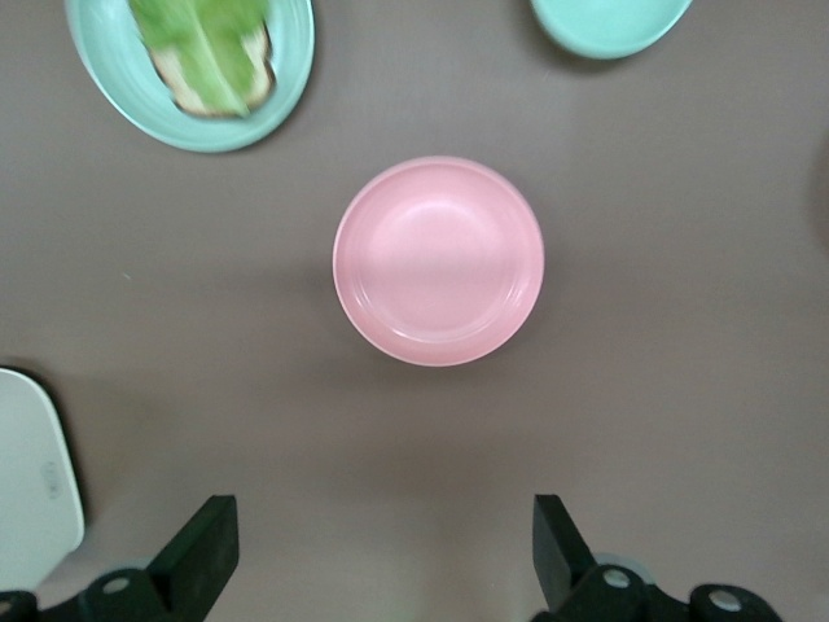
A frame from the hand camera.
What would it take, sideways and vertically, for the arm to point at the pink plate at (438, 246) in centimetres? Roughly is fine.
right 3 / up 10
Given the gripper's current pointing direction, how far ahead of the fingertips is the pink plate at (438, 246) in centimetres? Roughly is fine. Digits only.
34
